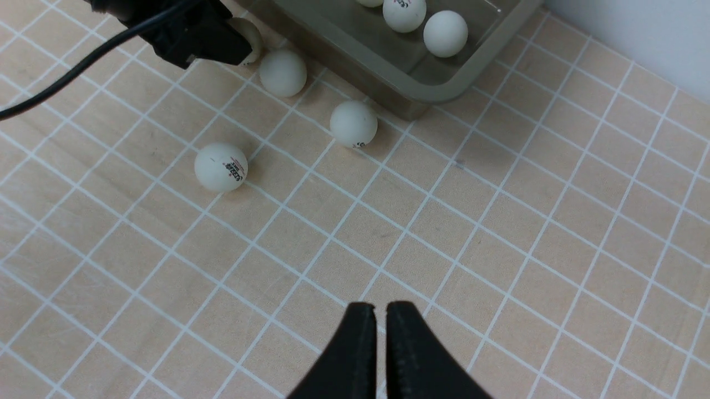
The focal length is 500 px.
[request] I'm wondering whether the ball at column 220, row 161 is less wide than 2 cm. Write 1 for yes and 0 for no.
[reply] 0
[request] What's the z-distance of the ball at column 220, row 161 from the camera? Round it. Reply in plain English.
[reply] The estimated depth of the ball at column 220, row 161 from the camera is 0.38 m.
